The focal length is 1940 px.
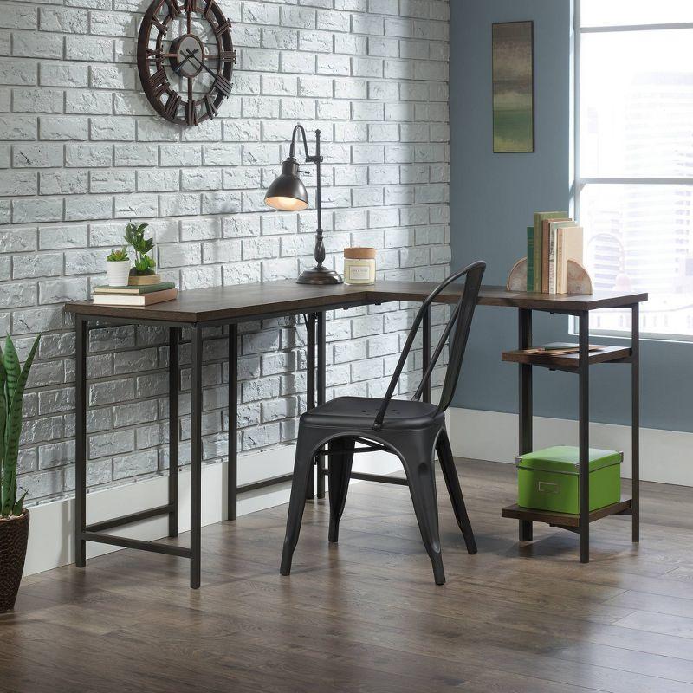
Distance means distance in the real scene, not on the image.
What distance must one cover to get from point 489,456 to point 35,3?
3.45 metres

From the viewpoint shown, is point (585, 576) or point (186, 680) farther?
point (585, 576)

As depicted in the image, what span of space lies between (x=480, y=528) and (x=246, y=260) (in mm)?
1235

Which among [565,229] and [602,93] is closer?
[565,229]

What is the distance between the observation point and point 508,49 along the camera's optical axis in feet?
26.0

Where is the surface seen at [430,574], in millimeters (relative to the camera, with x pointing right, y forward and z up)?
(244, 5609, -659)

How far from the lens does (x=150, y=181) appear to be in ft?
20.0

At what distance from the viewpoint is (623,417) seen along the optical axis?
765cm

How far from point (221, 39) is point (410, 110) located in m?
1.68

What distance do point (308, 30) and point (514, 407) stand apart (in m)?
1.97

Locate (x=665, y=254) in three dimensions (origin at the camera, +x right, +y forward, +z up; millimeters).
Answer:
(1232, 7495, 356)

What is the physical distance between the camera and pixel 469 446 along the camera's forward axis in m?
8.31

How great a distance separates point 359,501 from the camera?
23.0 ft

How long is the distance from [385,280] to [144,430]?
1554 millimetres

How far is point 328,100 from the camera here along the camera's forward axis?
7219 millimetres

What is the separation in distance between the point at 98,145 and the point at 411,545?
1575 mm

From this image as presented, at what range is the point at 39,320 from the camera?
558cm

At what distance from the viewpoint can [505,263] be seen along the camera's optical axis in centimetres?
805

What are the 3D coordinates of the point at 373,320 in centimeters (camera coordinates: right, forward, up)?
(11, 770, 10)

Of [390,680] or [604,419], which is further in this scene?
[604,419]

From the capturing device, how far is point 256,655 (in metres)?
4.59

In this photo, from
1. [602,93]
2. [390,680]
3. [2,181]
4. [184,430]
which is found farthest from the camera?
[602,93]

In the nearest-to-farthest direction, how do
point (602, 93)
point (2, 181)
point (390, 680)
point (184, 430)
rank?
point (390, 680) < point (2, 181) < point (184, 430) < point (602, 93)
